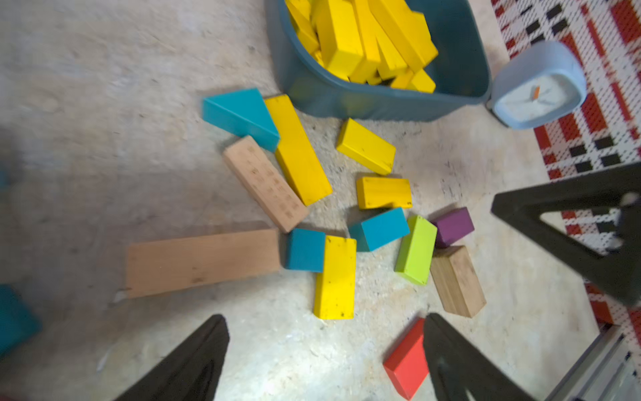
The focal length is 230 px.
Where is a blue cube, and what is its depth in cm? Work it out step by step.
Pixel: (305, 252)
Edges: (288, 248), (324, 252)
Size in pixels = sqrt((324 - 288)**2 + (252 - 248)**2) = 36 px
Real size ~ 3.0 cm
Distance = focal length * real size / size in pixels = 230 * 3.0 / 36 = 19.2 cm
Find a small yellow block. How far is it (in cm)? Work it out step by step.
Pixel: (364, 146)
Edges: (340, 132), (393, 163)
Size in pixels = sqrt((393 - 340)**2 + (163 - 132)**2) = 61 px
Real size ~ 6.3 cm
Distance = focal length * real size / size in pixels = 230 * 6.3 / 61 = 23.8 cm
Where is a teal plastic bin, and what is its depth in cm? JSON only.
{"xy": [321, 95], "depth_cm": 17.9}
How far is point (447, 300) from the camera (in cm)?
23.6
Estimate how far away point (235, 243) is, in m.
0.156
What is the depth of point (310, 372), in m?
0.175
